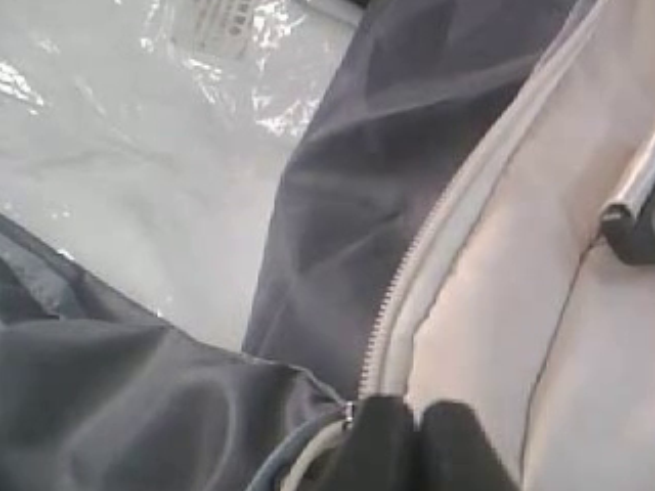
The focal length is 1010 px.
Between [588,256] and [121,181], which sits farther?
[121,181]

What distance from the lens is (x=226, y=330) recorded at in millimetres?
409

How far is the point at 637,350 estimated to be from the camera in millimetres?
244

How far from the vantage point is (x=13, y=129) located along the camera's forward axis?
0.458m

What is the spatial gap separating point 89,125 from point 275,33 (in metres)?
0.093

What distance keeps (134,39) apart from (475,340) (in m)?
0.297

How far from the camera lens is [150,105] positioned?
1.507ft

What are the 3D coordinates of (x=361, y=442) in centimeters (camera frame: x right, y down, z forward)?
(0.4, 2.0, 10.4)

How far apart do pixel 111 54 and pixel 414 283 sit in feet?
0.924

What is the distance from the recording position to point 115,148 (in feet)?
1.491

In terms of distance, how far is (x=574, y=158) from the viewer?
0.893ft

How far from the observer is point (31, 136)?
45.7 centimetres

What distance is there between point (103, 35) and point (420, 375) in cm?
30.6

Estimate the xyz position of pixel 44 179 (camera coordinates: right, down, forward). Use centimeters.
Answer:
(-12.1, -2.9, 44.8)

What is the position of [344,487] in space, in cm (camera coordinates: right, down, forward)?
(0.2, 2.2, 9.4)

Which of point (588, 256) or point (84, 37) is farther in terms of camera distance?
point (84, 37)

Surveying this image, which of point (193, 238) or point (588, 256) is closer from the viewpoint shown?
point (588, 256)

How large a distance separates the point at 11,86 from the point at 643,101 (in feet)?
0.968

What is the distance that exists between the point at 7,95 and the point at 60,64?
1.05 inches

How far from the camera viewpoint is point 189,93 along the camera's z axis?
1.528 feet

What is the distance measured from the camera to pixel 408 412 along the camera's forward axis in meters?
0.112
